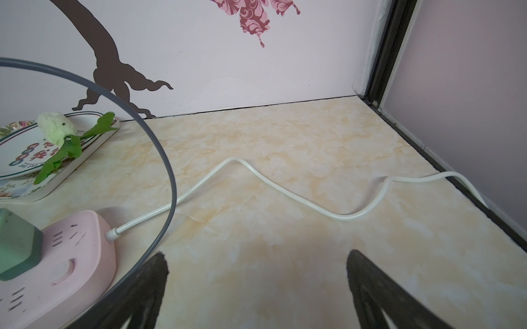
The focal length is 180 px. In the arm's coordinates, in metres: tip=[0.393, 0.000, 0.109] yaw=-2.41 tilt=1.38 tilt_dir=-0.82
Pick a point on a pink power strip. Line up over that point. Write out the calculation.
Pink power strip: pixel (48, 295)
Going straight down, the gripper lands at: (268, 320)
Error right in the image ≈ -0.180 m
Error up in the image ≈ 0.011 m
Image right, in the arm's axes = (cos(yaw), sin(yaw)) = (cos(-2.41), sin(-2.41)) = (-0.744, -0.668)
Image up, in the arm's axes = (-sin(yaw), cos(yaw)) = (0.668, -0.744)
Move = error right × image right + error up × image up = -0.180 × (-0.744, -0.668) + 0.011 × (0.668, -0.744) = (0.141, 0.112) m
Goal = tip + move = (0.393, 0.000) + (0.141, 0.112) = (0.534, 0.112) m
Length of the move = √(0.141² + 0.112²) = 0.180 m
Already lined up (within 0.02 m)? 0.180 ≥ 0.02, so no
